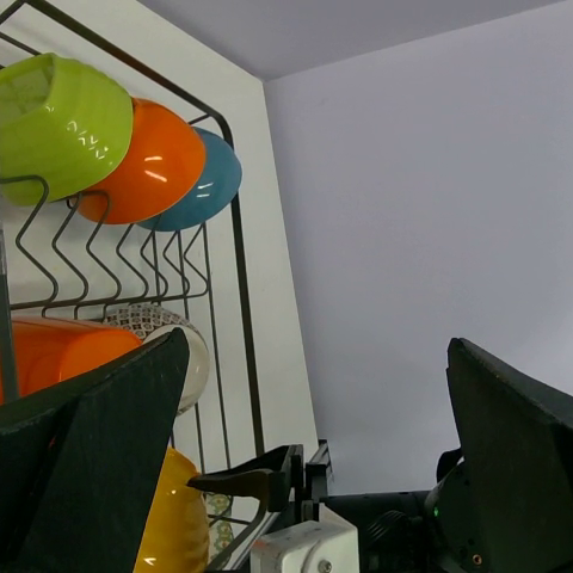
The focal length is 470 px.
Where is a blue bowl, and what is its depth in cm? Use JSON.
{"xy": [215, 188], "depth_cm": 41.6}
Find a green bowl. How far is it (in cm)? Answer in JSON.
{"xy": [65, 116], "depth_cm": 28.6}
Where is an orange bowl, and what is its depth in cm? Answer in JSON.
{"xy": [160, 167], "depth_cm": 35.0}
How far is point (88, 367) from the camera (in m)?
0.29
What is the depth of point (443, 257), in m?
0.82
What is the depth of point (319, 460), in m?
0.90
